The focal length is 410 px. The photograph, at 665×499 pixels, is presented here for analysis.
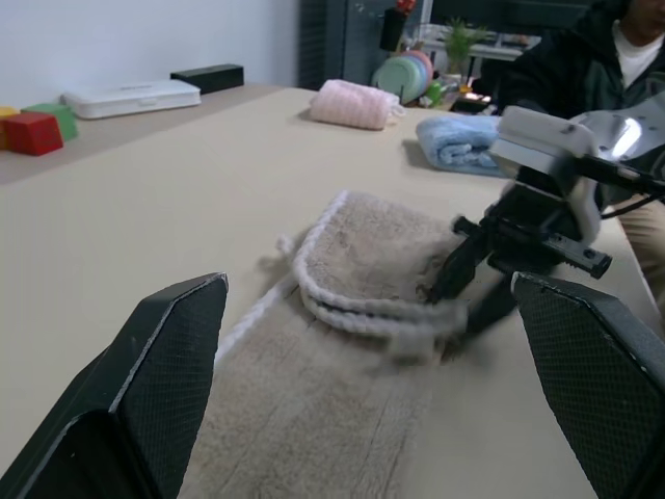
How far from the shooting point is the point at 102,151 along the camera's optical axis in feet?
1.636

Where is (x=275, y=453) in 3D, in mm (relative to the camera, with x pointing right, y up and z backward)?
(-25, -88, -177)

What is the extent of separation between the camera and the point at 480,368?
0.775ft

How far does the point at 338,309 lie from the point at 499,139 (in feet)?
0.443

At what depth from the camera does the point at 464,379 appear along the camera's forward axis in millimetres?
228

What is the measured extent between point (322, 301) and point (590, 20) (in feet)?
3.869

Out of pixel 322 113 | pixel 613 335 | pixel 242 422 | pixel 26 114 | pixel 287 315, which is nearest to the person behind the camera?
pixel 613 335

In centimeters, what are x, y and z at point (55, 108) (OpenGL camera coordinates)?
(-35.0, 18.0, -50.7)

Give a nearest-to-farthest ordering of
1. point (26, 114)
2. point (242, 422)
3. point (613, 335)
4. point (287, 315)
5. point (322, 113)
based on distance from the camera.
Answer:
point (613, 335), point (242, 422), point (287, 315), point (26, 114), point (322, 113)

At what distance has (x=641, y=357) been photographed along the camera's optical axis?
61 mm

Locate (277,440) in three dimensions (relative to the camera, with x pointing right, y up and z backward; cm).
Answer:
(-2.5, -8.4, -18.2)

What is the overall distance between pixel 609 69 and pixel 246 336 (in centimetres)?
117.2

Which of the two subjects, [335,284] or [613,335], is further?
[335,284]

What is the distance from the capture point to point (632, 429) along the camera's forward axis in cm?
6.2

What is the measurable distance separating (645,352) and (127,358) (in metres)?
0.080

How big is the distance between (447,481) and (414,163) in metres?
0.421

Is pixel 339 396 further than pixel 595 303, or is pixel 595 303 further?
pixel 339 396

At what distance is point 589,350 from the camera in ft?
0.234

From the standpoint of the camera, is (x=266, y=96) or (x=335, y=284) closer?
(x=335, y=284)

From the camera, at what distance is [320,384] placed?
8.34 inches

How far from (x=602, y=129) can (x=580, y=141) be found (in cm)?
8.4

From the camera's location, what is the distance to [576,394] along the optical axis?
75 millimetres

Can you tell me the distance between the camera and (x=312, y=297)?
0.256 meters
